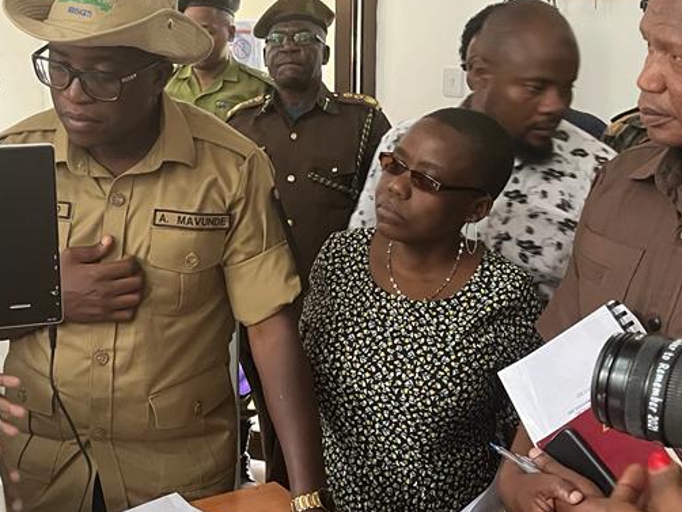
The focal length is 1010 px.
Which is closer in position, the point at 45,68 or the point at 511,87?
the point at 45,68

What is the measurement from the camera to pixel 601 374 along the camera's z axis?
109 cm

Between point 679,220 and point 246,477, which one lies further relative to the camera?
point 246,477

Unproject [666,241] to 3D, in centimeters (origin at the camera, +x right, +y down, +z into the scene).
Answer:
(46, -2, 149)

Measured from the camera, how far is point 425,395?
5.55 ft

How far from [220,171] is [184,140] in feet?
0.27

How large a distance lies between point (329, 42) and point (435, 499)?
273 centimetres

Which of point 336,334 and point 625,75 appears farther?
point 625,75

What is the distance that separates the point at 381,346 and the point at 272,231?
0.88ft

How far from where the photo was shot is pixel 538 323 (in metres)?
1.70

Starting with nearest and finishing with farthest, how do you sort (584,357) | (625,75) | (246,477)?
(584,357)
(246,477)
(625,75)

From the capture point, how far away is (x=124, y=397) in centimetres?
162

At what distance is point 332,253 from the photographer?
74.3 inches

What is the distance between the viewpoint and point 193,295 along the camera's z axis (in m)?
1.68

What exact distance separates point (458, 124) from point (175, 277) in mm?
593

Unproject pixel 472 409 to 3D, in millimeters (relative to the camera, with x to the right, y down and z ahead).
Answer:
(217, 257, 1723)

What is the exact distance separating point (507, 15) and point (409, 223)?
2.68 feet

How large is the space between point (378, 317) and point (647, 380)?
0.73 meters

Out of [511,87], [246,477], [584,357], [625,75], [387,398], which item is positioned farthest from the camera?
[625,75]

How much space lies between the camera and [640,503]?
1.02 meters

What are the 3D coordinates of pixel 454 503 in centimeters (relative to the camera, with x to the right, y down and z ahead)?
(19, 42, 175)

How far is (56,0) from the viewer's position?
5.47 feet

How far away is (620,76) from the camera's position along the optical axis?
320 cm
